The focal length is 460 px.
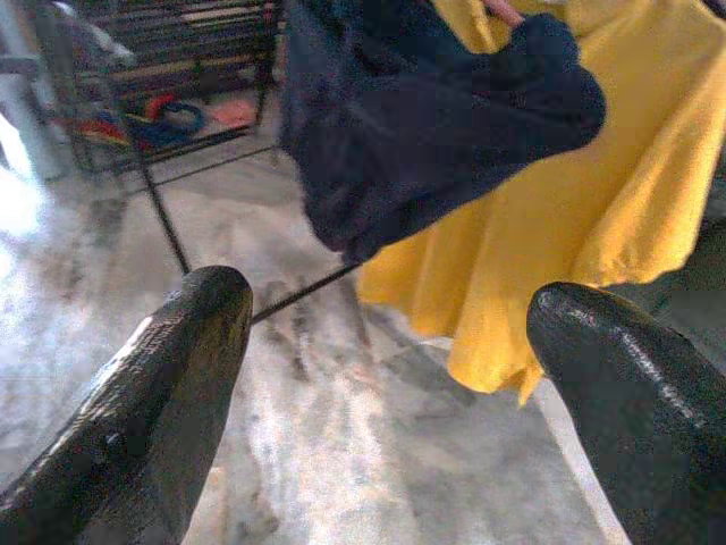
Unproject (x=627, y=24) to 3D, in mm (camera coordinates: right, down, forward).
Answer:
(259, -247, 456)

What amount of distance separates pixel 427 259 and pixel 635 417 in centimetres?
68.2

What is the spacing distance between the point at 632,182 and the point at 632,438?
1.645 ft

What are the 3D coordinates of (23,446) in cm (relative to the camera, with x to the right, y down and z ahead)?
(-58.8, 29.7, 78.4)

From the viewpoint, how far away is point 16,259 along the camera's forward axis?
1.10 metres

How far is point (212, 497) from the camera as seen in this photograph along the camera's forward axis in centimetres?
74.0

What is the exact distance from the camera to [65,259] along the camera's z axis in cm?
111.1

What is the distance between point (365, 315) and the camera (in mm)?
1028

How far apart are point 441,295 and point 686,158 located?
0.41 meters

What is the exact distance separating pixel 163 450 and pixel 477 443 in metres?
0.85

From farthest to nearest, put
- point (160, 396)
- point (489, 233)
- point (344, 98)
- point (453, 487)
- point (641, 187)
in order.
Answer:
point (453, 487) > point (489, 233) > point (641, 187) > point (344, 98) > point (160, 396)

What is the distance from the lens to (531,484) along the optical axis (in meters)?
0.79

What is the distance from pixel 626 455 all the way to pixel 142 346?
0.07 metres

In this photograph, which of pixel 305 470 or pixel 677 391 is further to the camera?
pixel 305 470

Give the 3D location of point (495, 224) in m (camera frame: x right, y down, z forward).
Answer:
(0.175, -0.066, 0.633)

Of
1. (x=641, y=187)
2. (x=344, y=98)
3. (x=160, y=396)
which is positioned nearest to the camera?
(x=160, y=396)

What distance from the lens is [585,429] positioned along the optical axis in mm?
83

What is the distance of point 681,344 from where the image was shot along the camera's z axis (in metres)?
0.07

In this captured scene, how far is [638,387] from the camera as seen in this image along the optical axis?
0.07 meters

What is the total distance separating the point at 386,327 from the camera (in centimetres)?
100.7

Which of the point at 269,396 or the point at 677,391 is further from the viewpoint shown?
the point at 269,396

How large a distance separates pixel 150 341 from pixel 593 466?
7.6 centimetres

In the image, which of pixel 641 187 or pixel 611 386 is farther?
pixel 641 187
